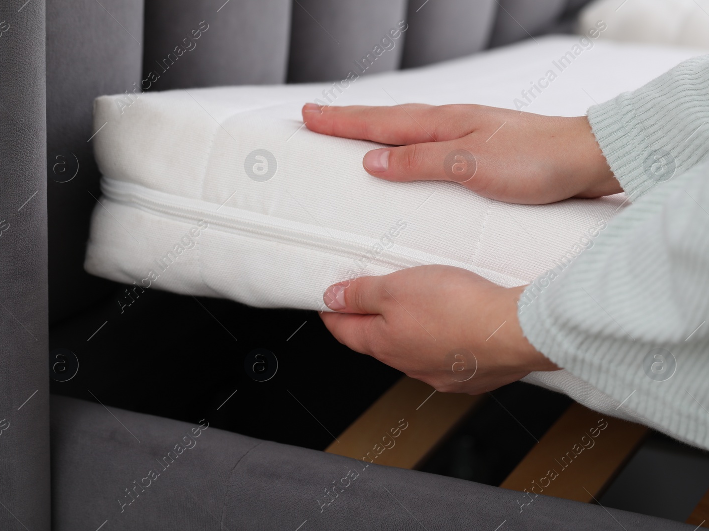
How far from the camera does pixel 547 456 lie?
0.58 metres

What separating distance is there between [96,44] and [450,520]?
499 millimetres

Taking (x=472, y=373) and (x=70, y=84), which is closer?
(x=472, y=373)

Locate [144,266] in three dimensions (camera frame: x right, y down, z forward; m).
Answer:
(-0.17, 0.00, 0.49)

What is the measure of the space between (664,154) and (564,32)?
1504mm

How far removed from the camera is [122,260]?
0.50 meters

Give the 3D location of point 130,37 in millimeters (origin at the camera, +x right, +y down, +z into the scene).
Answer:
(-217, -221, 582)

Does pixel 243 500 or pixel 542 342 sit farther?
pixel 243 500

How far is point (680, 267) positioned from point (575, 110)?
337 mm

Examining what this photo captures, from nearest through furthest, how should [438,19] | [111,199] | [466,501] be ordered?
[466,501]
[111,199]
[438,19]

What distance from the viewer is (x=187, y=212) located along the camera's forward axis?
0.46m

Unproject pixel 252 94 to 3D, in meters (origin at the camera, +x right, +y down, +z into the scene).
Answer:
(-0.10, -0.16, 0.57)

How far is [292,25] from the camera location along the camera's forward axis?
0.88 meters

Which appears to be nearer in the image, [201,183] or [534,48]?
[201,183]

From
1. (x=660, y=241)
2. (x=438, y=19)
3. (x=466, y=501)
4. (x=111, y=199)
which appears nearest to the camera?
(x=660, y=241)

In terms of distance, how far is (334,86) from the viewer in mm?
679

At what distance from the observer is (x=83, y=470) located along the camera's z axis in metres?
0.47

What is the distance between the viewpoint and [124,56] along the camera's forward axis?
0.58 metres

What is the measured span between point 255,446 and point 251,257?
0.15 m

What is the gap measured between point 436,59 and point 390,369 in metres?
0.75

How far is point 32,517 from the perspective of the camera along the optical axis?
453mm

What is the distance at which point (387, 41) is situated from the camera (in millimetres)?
1056

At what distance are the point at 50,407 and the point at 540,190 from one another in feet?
1.38
